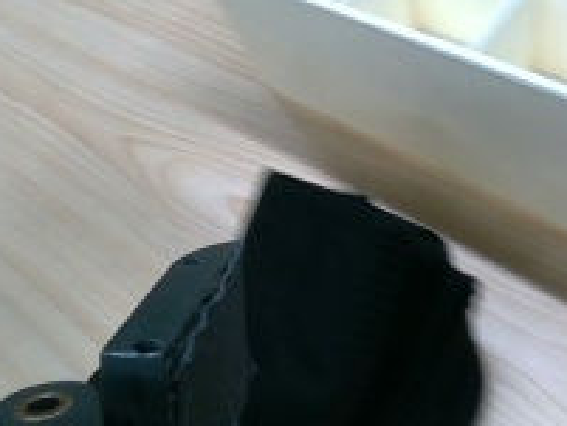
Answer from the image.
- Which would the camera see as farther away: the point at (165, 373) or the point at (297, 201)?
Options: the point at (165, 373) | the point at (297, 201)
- the point at (297, 201)
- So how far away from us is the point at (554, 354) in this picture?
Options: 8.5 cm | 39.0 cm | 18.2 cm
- 18.2 cm
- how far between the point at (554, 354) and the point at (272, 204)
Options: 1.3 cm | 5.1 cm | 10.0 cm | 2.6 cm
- 10.0 cm
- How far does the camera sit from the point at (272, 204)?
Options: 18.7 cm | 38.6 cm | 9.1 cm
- 18.7 cm
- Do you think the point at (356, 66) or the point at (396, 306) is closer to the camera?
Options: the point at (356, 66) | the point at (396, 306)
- the point at (396, 306)
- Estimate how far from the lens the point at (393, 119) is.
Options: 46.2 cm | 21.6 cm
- 21.6 cm
